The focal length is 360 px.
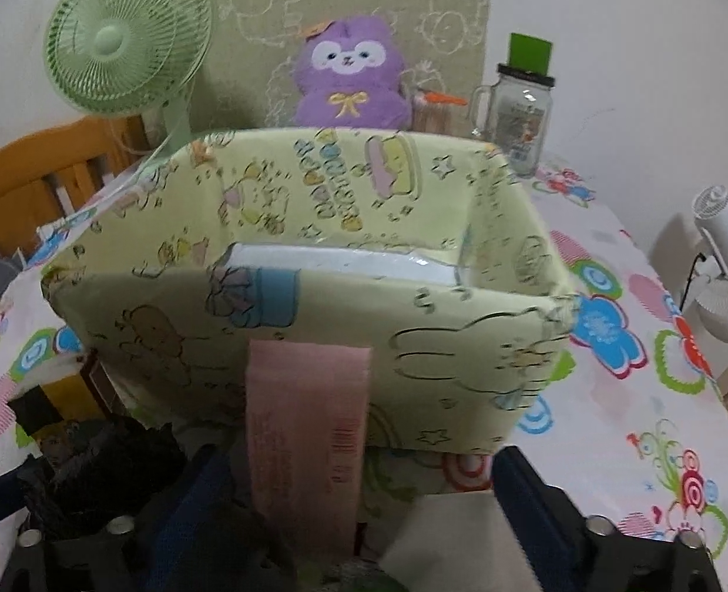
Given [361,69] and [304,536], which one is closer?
[304,536]

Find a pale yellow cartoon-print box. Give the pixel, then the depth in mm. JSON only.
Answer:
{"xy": [339, 312], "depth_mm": 96}

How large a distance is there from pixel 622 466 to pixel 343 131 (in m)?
0.252

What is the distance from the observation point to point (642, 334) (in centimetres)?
21.9

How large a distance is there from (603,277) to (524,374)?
231mm

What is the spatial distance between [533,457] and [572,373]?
0.067m

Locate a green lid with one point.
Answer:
[531,53]

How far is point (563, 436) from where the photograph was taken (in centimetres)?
16.1

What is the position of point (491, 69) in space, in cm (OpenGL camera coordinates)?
(18.7, 34.6, -44.1)

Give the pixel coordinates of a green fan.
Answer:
(128, 36)

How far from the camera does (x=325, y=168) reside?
21.9cm

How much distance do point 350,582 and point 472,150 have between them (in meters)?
0.226

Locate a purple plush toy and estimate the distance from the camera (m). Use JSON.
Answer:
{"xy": [344, 77], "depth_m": 0.379}

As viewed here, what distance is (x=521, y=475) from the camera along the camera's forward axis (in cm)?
8.5

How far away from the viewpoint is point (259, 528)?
0.337 feet

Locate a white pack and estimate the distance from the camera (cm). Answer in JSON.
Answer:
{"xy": [339, 260], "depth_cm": 24.8}

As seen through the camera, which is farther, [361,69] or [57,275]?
[361,69]

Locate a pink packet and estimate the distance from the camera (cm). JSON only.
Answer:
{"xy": [307, 435], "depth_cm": 10.7}

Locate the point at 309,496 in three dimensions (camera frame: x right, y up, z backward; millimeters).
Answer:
(-19, -68, -109)

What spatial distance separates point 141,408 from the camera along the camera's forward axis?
155 mm

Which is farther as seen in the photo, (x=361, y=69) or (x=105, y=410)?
(x=361, y=69)

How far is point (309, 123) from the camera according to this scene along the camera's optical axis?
40.4 centimetres

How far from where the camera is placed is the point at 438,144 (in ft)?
0.668
